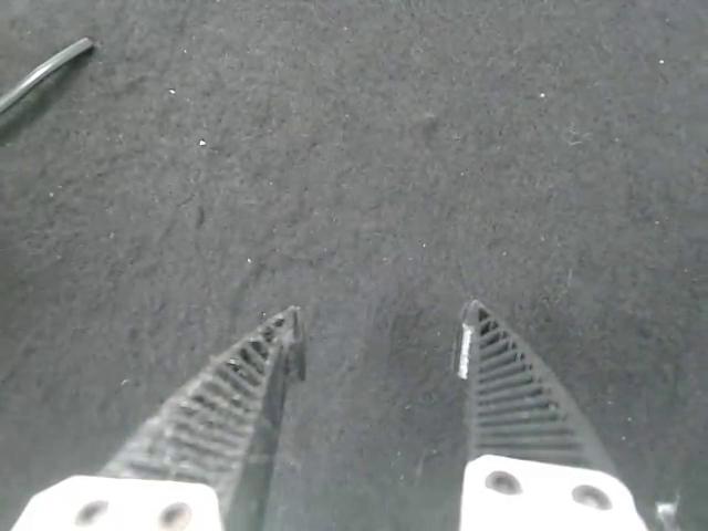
Operator: What's the depth of the spot at [274, 336] in this frame in centimetres?
Robot: That's 11.7 cm.
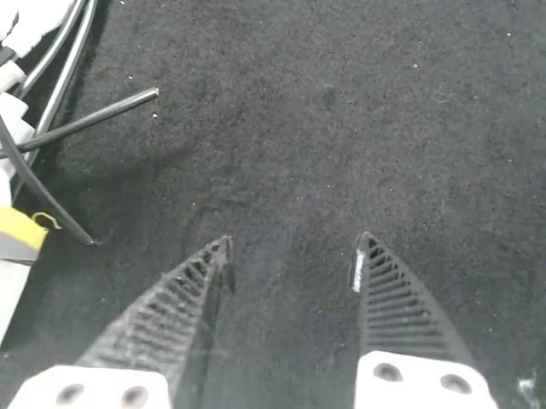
Operator: What's the depth of the spot at [301, 133] in this frame in centimetres?
Robot: That's 17.4 cm.
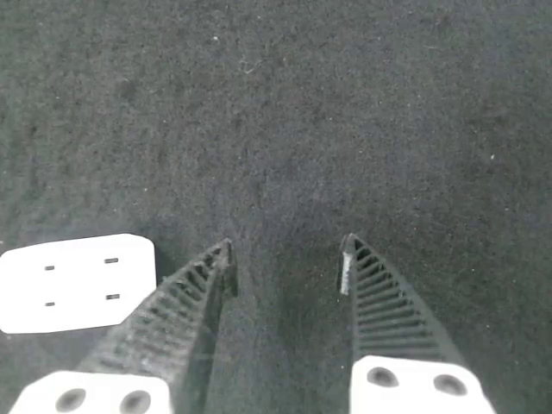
Operator: What's the depth of the spot at [395, 391] in this frame in centimetres?
Robot: That's 7.3 cm.
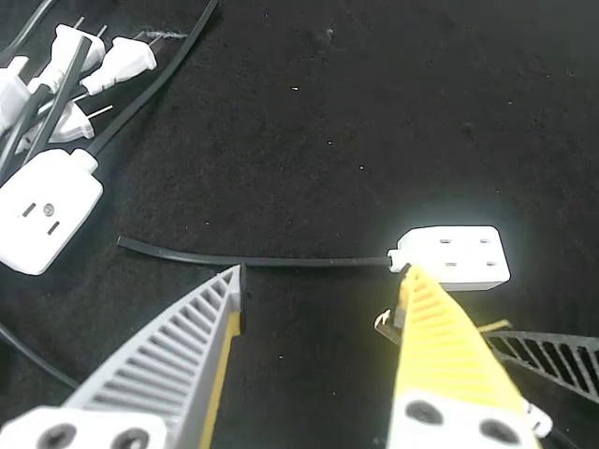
Operator: What's the depth of the spot at [121, 131] in this frame in centimetres?
Robot: That's 22.4 cm.
